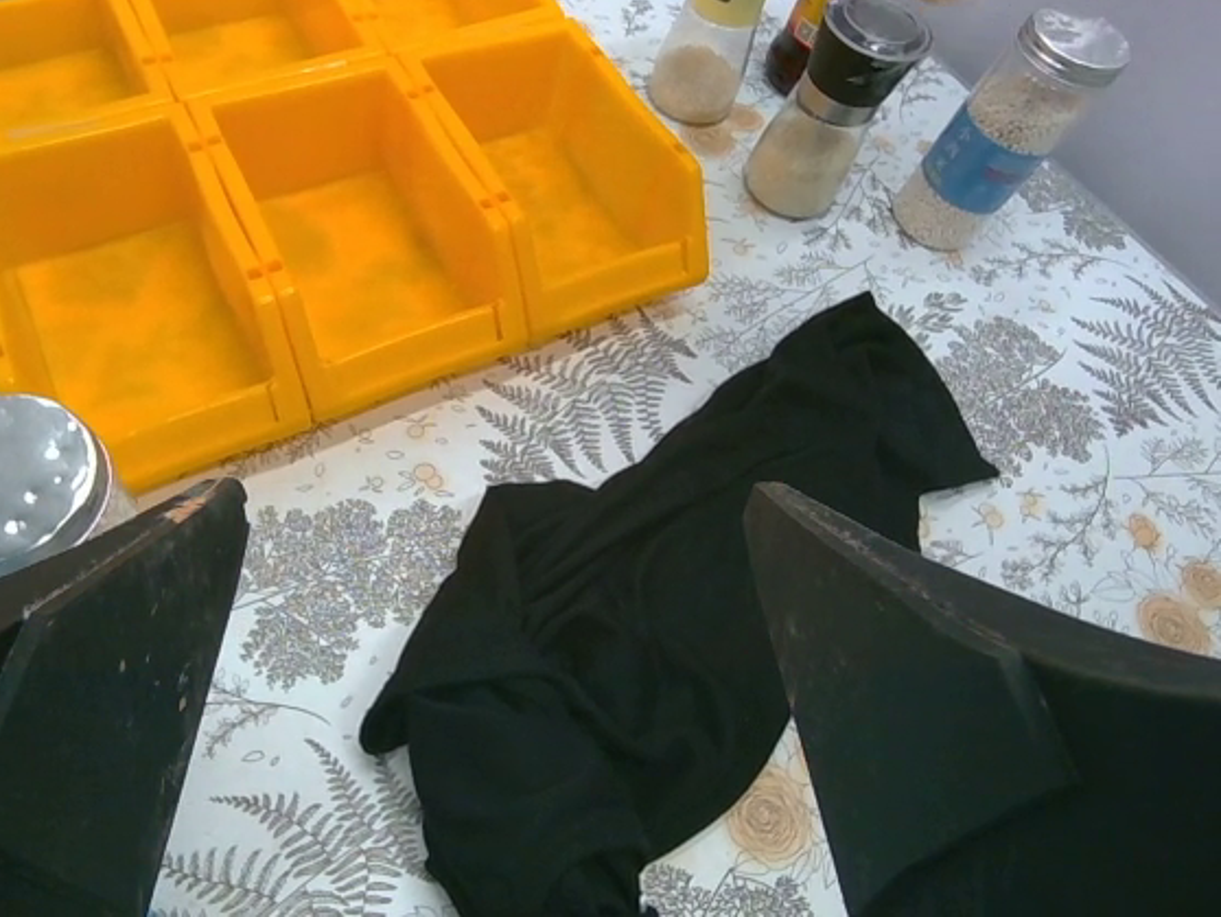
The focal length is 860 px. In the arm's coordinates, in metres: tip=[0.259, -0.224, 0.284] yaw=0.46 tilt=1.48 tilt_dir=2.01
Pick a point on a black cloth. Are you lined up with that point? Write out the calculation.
Black cloth: at (580, 699)
Where the gripper would land if lowered vertically: (400, 784)
Gap right in the picture ≈ 0.070 m
Gap up in the picture ≈ 0.029 m
Picture right, in the arm's axes = (cos(yaw), sin(yaw)) = (cos(0.46), sin(0.46)) = (0.896, 0.444)
Picture up, in the arm's axes = (-sin(yaw), cos(yaw)) = (-0.444, 0.896)
Move = gap right × picture right + gap up × picture up = 0.070 × (0.896, 0.444) + 0.029 × (-0.444, 0.896) = (0.050, 0.057) m
Target = tip + move = (0.259, -0.224) + (0.050, 0.057) = (0.309, -0.167) m
Distance to move = √(0.050² + 0.057²) = 0.076 m
Lined up (within 0.02 m)? 0.076 ≥ 0.02, so no
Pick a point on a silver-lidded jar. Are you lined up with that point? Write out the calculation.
Silver-lidded jar: at (7, 480)
Where the gripper would land if lowered vertically: (400, 784)
Gap right in the picture ≈ -0.130 m
Gap up in the picture ≈ 0.053 m
Picture right, in the arm's axes = (cos(yaw), sin(yaw)) = (cos(0.46), sin(0.46)) = (0.896, 0.444)
Picture up, in the arm's axes = (-sin(yaw), cos(yaw)) = (-0.444, 0.896)
Move = gap right × picture right + gap up × picture up = -0.130 × (0.896, 0.444) + 0.053 × (-0.444, 0.896) = (-0.140, -0.010) m
Target = tip + move = (0.259, -0.224) + (-0.140, -0.010) = (0.119, -0.234) m
Distance to move = √((-0.140)² + (-0.010)²) = 0.140 m
Lined up (within 0.02 m)? 0.140 ≥ 0.02, so no
